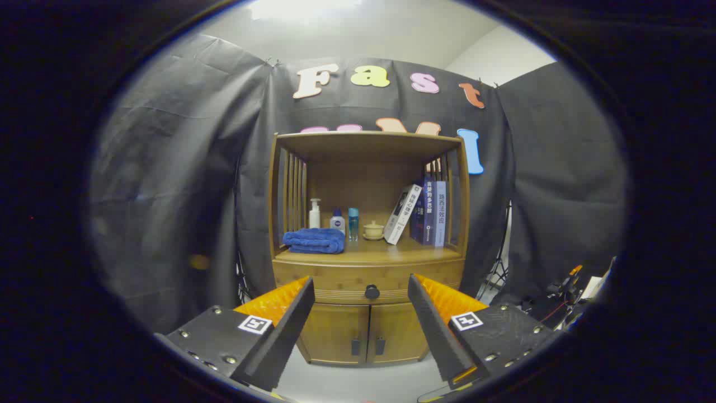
Tell me the distance from the camera to the point at (429, 153). Answer in mm.
Answer:
Estimated at 612 mm.
Locate a round knob and estimate the distance from the camera (mm). Answer "unknown" if you can't see it.
Answer:
(372, 291), 411 mm
